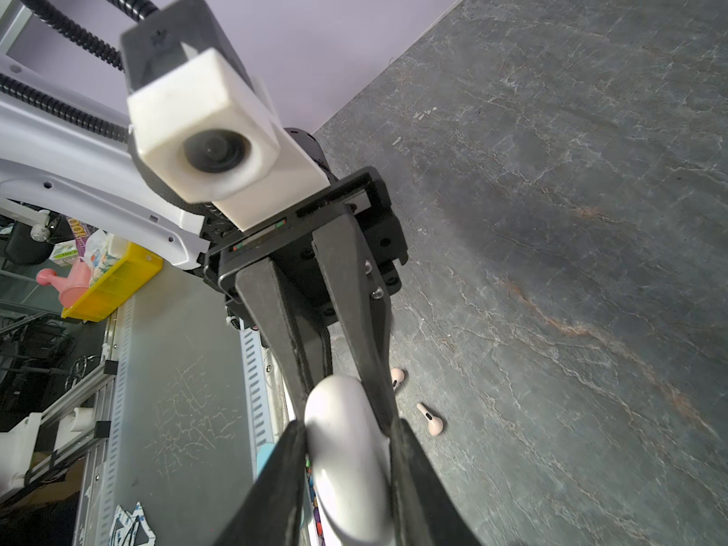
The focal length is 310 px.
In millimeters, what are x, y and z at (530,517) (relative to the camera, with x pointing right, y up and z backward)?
(134, -185, -265)

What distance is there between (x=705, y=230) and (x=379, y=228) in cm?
29.9

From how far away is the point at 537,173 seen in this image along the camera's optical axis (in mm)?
355

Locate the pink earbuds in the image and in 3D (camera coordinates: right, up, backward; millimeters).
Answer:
[431,418], at (66, -134, -312)

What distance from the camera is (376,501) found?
0.271ft

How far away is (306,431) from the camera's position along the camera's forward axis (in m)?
0.09

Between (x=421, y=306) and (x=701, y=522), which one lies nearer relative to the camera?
(x=701, y=522)

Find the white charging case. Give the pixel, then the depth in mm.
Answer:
(348, 472), 83 mm

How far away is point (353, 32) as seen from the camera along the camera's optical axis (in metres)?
0.53

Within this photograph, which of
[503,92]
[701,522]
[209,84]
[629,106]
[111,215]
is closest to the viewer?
[209,84]

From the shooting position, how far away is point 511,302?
1.063ft

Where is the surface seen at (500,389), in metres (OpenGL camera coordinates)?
(0.128, -0.103, -0.303)

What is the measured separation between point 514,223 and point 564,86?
172mm

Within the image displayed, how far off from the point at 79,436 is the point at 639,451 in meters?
0.88

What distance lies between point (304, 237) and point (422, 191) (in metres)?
0.32

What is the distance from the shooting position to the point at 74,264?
71.0 cm

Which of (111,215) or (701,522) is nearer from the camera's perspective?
(701,522)

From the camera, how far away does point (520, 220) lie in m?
0.35

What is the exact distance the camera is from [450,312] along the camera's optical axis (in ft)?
1.15
